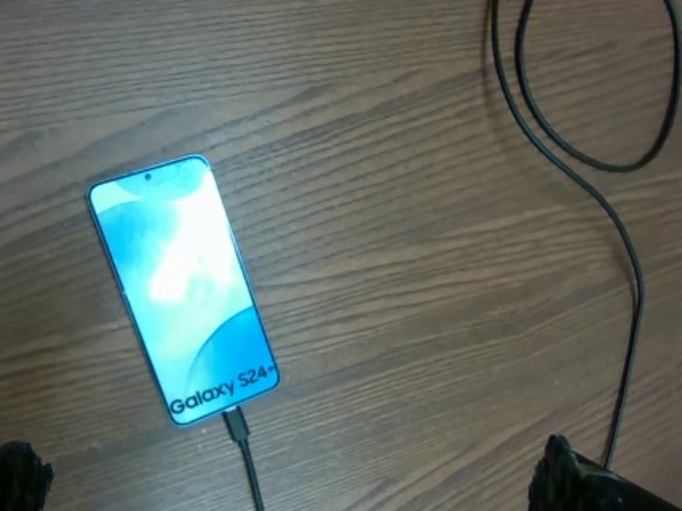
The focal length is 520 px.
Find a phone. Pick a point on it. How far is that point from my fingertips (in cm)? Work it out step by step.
Where the fingertips would meet: pixel (289, 472), depth ~ 9.5 cm
Phone: pixel (157, 206), depth ~ 31.3 cm
Forward = object depth - fingertip depth = 31.3 - 9.5 = 21.8 cm
Right of the fingertips ~ -8.2 cm
Down from the fingertips ~ -8.3 cm
Total distance = sqrt(forward**2 + right**2 + down**2) = sqrt(21.8**2 + (-8.2)**2 + (-8.3)**2) = 24.7 cm
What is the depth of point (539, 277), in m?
0.413
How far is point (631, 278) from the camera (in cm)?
44.4
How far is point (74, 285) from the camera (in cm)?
30.9
